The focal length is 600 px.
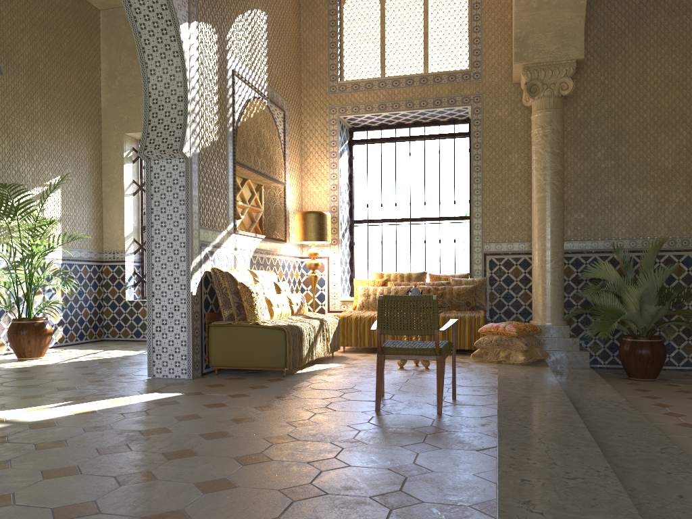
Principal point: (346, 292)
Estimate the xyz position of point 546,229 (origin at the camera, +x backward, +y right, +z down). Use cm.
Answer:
(-1108, 371, -118)

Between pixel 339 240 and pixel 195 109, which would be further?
pixel 339 240

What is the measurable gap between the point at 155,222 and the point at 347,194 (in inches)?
237

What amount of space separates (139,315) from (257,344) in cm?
679

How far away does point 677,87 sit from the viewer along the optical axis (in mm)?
11336

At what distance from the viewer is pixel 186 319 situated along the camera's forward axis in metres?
8.41

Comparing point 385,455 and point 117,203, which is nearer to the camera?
point 385,455

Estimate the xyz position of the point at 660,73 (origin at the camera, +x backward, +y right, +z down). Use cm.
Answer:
(-1141, 600, -417)

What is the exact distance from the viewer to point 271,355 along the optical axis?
850cm

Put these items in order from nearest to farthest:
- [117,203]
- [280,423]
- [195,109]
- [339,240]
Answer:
[280,423] → [195,109] → [339,240] → [117,203]

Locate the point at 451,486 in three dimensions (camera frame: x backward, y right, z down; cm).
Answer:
(-387, 68, 126)

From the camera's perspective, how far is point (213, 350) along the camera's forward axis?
8.73 metres

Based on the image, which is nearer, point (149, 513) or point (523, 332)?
point (149, 513)

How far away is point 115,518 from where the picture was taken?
11.1ft

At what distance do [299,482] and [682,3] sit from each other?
1196 centimetres

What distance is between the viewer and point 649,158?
11.5 m

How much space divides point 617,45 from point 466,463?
10.4m

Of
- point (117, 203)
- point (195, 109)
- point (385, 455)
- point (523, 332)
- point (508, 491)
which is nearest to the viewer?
point (508, 491)

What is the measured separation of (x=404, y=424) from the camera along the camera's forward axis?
5.63m

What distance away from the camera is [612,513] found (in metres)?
3.43

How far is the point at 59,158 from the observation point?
13.1 m

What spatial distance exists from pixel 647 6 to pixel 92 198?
12.5m

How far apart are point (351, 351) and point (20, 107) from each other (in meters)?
8.24
